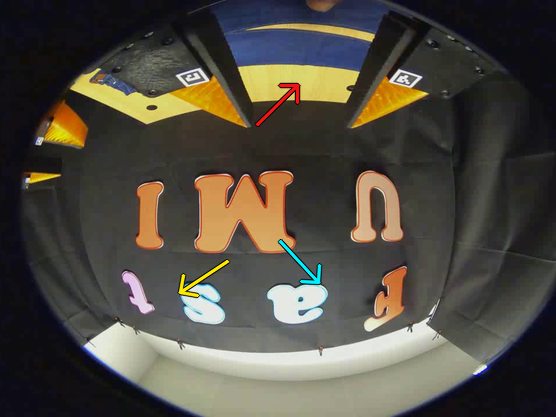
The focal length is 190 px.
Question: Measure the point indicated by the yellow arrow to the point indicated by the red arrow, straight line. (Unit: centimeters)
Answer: 106.5 cm

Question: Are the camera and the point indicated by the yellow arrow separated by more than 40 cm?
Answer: Yes

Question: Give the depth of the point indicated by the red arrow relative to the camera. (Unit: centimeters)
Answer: 59.2 cm

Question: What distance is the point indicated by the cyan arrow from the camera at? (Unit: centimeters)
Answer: 64.1 cm

